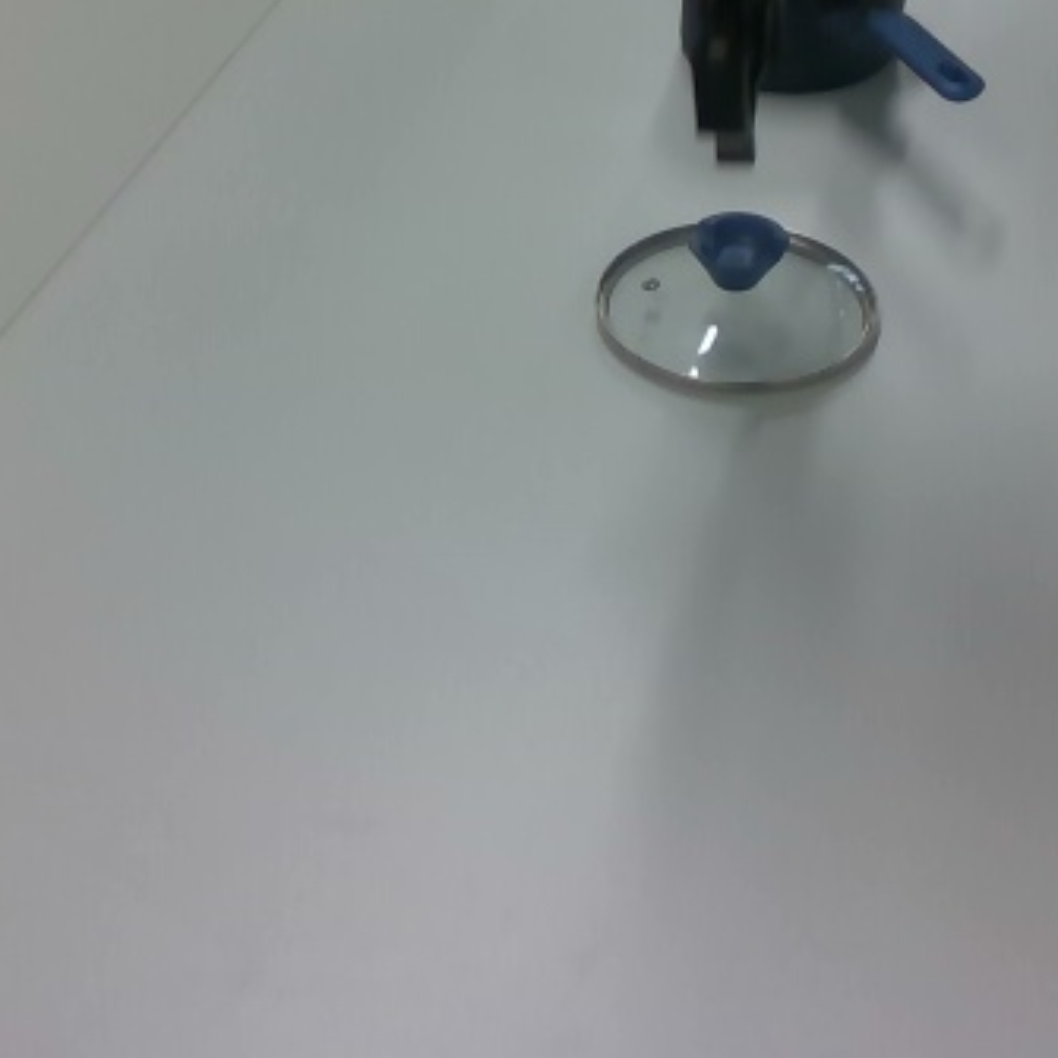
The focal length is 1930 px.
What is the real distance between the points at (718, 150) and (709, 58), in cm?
7.8
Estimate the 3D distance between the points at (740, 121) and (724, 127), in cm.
1.1
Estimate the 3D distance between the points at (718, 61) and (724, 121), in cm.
4.1
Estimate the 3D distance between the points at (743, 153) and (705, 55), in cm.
8.7
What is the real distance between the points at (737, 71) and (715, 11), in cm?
3.7
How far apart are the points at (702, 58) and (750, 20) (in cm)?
4.1
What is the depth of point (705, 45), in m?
0.995
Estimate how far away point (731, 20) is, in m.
1.010
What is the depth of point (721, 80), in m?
1.009
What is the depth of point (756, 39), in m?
1.027
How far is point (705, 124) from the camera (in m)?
1.025
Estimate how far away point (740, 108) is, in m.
1.010
